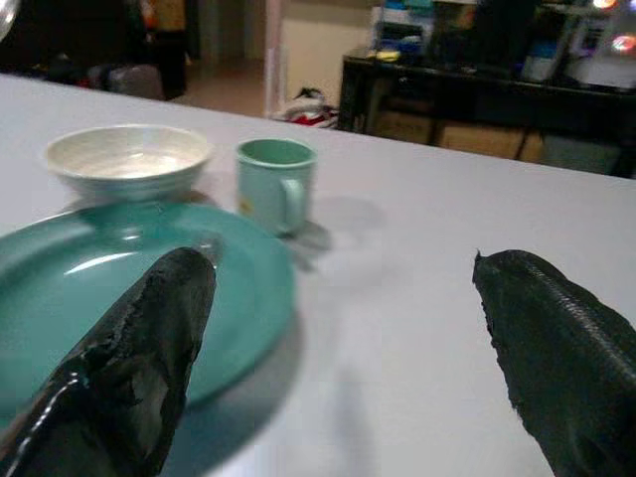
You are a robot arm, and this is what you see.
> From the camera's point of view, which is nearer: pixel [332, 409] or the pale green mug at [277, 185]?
pixel [332, 409]
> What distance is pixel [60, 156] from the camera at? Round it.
39cm
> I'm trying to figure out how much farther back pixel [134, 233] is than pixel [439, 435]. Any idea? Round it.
12cm
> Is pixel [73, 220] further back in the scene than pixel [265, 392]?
yes
